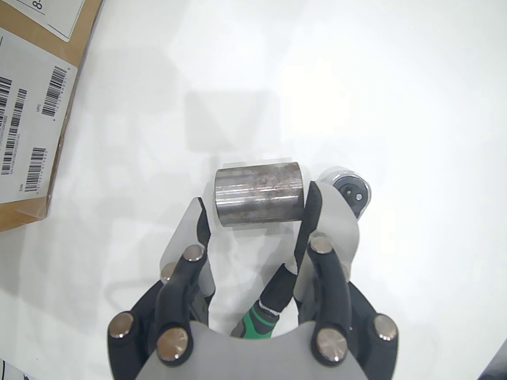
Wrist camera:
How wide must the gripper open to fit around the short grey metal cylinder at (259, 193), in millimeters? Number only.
34
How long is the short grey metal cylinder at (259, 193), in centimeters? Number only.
5.0
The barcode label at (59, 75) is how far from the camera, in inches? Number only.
5.1
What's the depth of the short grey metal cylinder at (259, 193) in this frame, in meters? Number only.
0.123
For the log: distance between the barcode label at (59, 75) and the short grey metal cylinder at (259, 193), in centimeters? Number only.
15.2
